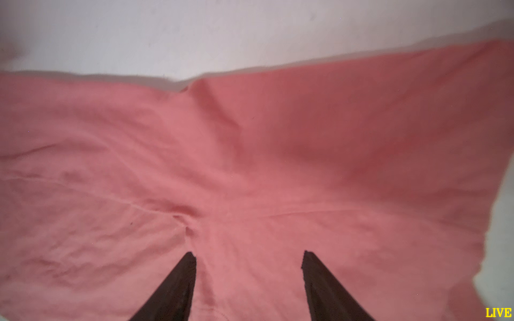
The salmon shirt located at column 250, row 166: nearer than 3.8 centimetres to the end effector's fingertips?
Nope.

